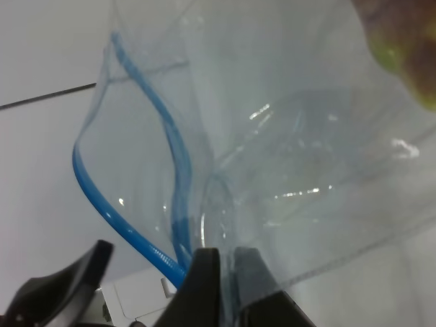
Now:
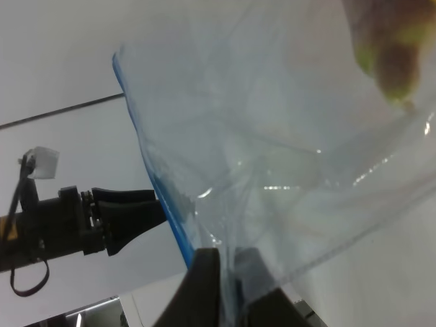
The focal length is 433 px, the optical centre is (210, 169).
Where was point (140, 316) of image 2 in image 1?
[122, 307]
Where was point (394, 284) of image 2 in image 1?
[373, 276]
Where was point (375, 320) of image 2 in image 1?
[354, 311]
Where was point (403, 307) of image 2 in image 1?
[382, 298]
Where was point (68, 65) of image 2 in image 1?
[50, 50]
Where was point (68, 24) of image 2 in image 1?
[50, 8]
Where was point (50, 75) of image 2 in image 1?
[32, 60]
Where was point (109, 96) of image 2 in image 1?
[92, 84]
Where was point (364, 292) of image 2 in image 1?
[344, 283]
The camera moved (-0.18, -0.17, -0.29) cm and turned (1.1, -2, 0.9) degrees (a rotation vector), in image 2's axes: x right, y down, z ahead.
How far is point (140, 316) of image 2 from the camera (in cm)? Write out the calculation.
Same point in image 1: (122, 307)
Lens distortion: small
Without the rotation = (122, 307) rotated by (-1.1, 2, -0.9) degrees = (139, 317)
Shift in x = 139 − 140 = -1 px, too small to triangulate
Depth by eye ≈ 109.3 cm
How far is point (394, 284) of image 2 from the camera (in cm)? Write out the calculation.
Same point in image 1: (373, 276)
Lens distortion: small
Without the rotation = (373, 276) rotated by (-1.1, 2, -0.9) degrees = (393, 284)
Shift in x = 393 − 394 = -1 px, too small to triangulate
Depth by eye ≈ 36.0 cm
